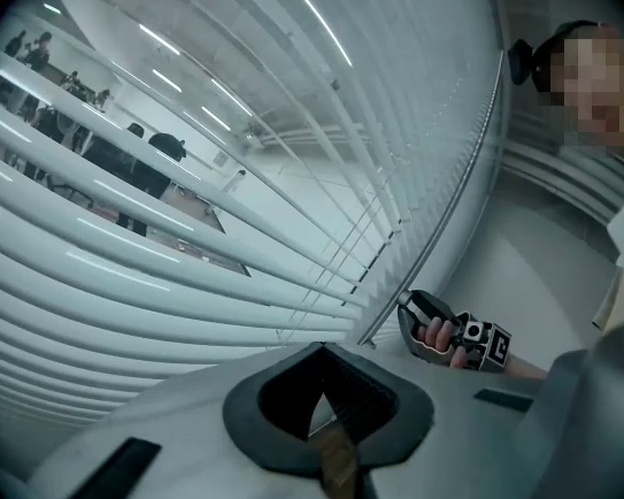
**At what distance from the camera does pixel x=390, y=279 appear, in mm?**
Roughly 259mm.

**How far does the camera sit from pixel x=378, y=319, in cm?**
Roughly 27.1cm.

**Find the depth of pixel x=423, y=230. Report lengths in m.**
Roughly 0.253m.

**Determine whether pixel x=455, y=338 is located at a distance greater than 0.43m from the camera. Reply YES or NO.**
NO.

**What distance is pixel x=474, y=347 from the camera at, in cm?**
Roughly 16.1cm.

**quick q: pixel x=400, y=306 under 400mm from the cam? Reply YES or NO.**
YES.

